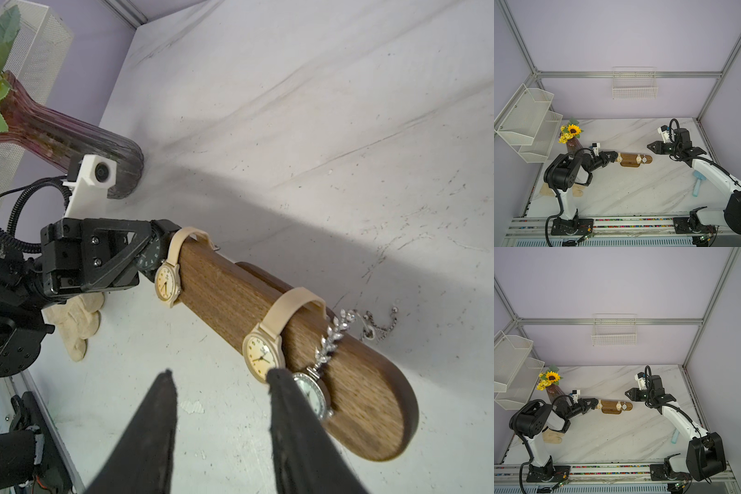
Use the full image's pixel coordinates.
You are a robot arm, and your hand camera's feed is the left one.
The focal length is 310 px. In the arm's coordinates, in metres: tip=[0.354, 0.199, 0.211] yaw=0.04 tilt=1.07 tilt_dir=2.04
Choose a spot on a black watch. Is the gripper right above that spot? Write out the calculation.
Black watch: at (151, 253)
Spot straight below the gripper: (341, 383)
Gap right in the picture ≈ -0.161 m
Gap up in the picture ≈ 0.100 m
Picture right, in the arm's axes = (cos(yaw), sin(yaw)) = (cos(0.04), sin(0.04)) = (0.999, 0.040)
Picture up, in the arm's axes = (-sin(yaw), cos(yaw)) = (-0.040, 0.999)
Move = gap right × picture right + gap up × picture up = -0.161 × (0.999, 0.040) + 0.100 × (-0.040, 0.999) = (-0.165, 0.093) m
New position = tip + move = (0.354, 0.199) + (-0.165, 0.093) = (0.189, 0.292) m
Distance to move = √((-0.165)² + 0.093²) = 0.189 m
Lined up (within 0.02 m)? 0.189 ≥ 0.02, so no
